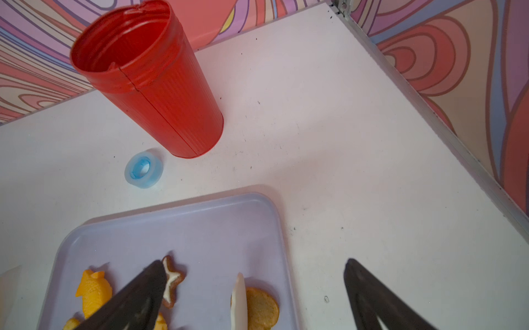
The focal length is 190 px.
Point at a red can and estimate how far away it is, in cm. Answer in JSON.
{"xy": [147, 66], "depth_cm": 17.1}
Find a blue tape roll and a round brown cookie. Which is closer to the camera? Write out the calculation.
Blue tape roll: pixel (144, 167), depth ~ 30.1 cm
Round brown cookie: pixel (263, 308), depth ~ 19.6 cm
Depths: 19.6 < 30.1
Answer: round brown cookie
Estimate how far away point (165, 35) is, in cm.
17.2
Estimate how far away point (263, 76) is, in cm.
35.0
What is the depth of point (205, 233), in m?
0.25
